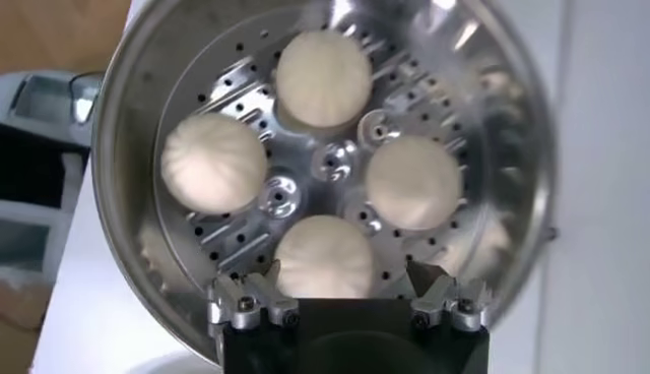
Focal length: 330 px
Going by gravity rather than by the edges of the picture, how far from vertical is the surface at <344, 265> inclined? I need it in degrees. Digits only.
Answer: 74
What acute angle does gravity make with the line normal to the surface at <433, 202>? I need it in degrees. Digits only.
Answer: 16
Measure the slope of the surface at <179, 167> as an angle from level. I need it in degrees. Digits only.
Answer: 33
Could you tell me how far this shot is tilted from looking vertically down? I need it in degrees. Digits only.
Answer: 7
